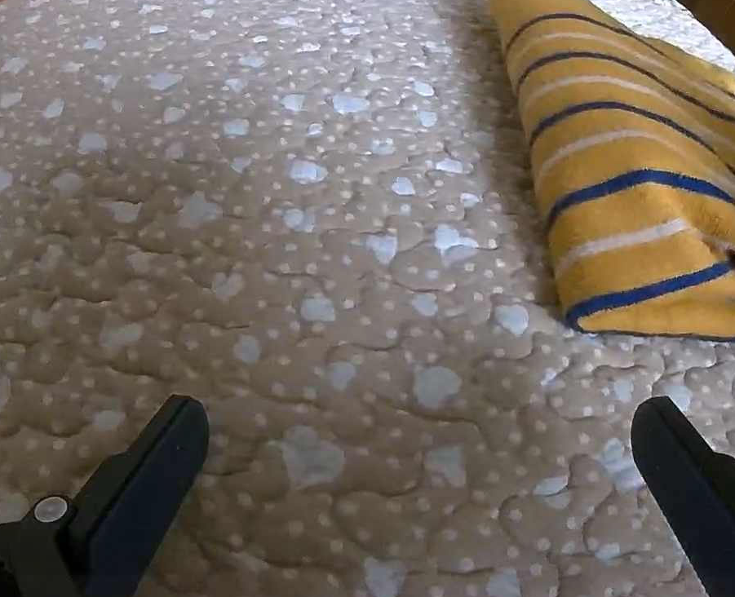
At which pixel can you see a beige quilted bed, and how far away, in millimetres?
(263,197), 185 millimetres

